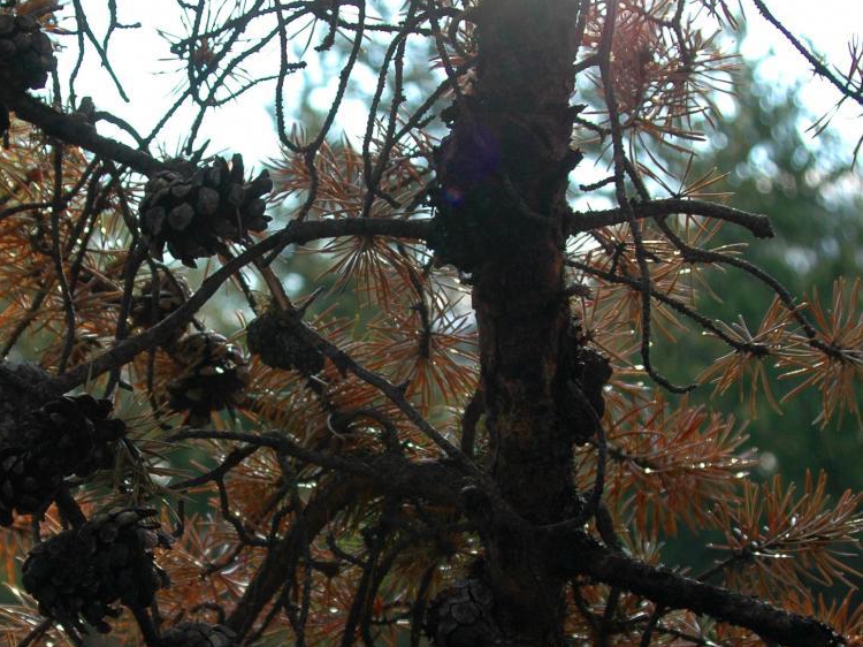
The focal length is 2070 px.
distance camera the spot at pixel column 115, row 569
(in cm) 68.5 cm
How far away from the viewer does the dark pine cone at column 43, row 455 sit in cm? 68.5 cm
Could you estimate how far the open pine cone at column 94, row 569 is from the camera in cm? 68.5 cm
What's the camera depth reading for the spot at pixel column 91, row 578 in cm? 68.5 cm
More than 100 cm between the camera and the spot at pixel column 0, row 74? no
